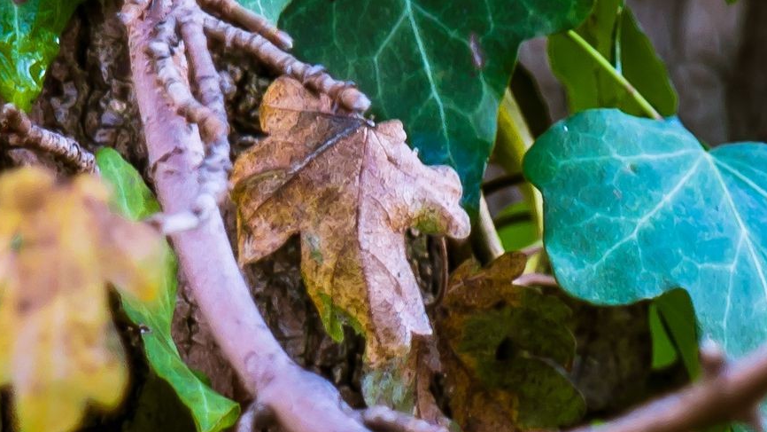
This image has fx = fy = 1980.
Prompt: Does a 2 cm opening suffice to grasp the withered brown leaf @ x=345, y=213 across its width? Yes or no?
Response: No

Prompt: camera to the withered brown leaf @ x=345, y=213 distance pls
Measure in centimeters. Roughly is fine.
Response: 38 cm

